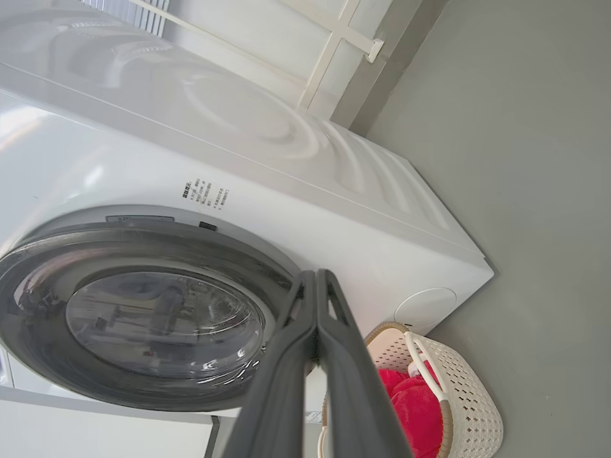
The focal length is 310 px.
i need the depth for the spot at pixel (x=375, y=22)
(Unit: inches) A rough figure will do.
About 43 in.
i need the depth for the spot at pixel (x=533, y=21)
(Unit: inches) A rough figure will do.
About 23 in.
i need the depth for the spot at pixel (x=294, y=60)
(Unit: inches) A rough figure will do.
About 43 in.
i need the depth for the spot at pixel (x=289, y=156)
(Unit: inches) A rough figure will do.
About 18 in.
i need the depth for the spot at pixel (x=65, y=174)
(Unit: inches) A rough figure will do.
About 13 in.
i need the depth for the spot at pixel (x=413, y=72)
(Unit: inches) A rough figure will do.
About 37 in.
